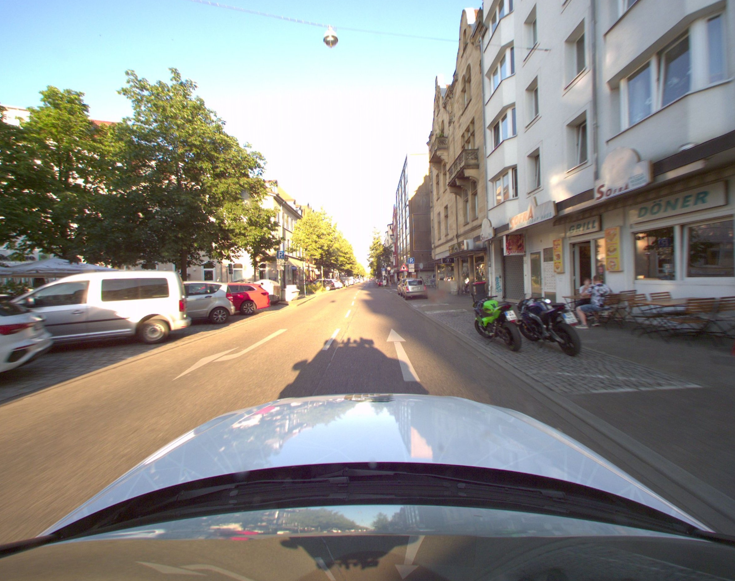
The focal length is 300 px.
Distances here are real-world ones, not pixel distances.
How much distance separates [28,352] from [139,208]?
31.9ft

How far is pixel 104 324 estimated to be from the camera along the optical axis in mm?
6881

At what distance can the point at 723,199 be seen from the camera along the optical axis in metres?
5.88

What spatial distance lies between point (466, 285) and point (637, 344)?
1631 centimetres

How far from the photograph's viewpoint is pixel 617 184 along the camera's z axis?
22.7 feet

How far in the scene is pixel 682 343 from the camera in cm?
576

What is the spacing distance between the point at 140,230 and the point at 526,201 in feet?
53.4

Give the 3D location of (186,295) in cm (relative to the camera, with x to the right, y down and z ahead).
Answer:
(-497, 15, 820)

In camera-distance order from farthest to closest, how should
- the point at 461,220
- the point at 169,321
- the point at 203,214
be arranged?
the point at 461,220 > the point at 203,214 > the point at 169,321

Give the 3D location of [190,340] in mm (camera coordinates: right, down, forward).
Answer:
(-4769, 1317, 8107)

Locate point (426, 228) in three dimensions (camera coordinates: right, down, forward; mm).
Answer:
(10197, -10640, 51454)

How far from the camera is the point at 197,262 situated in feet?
60.0

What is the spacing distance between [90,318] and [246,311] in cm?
718

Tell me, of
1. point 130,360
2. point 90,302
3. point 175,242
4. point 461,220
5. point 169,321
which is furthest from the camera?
point 461,220

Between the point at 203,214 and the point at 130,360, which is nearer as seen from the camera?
the point at 130,360

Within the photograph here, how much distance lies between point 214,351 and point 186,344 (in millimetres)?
1578

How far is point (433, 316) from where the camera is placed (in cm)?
1237

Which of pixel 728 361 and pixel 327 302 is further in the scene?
pixel 327 302

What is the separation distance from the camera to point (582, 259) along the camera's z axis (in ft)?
35.6

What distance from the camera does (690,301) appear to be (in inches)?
219

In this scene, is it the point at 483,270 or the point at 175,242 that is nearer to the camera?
the point at 175,242

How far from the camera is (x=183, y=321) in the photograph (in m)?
7.85

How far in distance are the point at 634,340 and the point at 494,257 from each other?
10950mm
